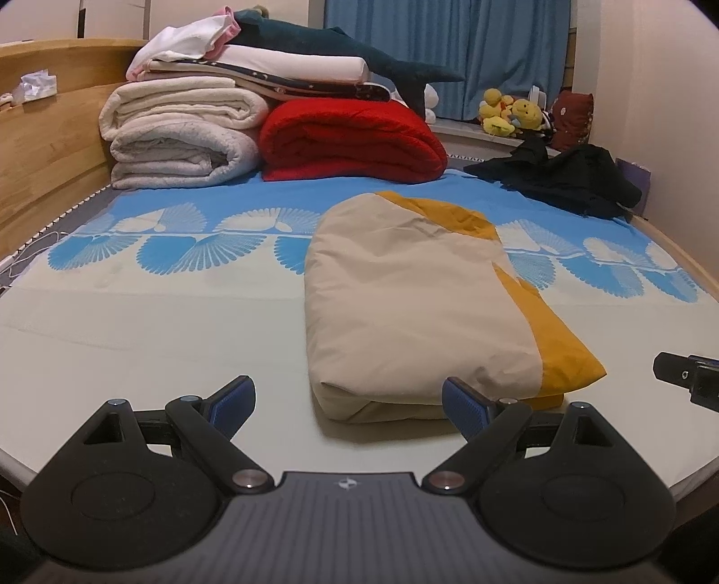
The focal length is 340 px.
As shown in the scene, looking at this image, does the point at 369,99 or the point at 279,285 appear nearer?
the point at 279,285

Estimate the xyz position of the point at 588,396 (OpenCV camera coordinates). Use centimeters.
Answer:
(29.9, 12.1, 33.7)

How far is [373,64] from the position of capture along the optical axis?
96.0 cm

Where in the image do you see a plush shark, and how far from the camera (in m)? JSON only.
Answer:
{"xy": [342, 50], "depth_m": 0.923}

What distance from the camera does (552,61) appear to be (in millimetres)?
1563

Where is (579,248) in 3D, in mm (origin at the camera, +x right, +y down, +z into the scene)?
(588, -138, 719)

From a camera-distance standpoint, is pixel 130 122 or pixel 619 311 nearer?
pixel 619 311

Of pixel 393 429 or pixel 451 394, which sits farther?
pixel 393 429

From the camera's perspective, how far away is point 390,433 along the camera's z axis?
31.1cm

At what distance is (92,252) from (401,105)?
1.034 meters

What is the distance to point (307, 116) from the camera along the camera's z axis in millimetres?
854

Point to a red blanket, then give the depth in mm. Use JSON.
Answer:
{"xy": [351, 138], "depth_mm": 907}

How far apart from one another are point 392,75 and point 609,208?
93.4cm

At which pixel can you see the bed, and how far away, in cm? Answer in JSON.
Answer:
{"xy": [135, 324], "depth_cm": 41.9}

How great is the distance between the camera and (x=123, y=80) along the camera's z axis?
892 millimetres

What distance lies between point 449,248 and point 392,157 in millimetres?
606

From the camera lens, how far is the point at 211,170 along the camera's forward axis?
3.000 feet

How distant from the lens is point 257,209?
782 millimetres

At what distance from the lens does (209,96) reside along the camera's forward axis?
84.5 centimetres

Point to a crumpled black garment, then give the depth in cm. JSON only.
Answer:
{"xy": [565, 180], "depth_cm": 99.9}

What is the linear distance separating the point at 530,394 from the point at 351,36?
2.196 metres
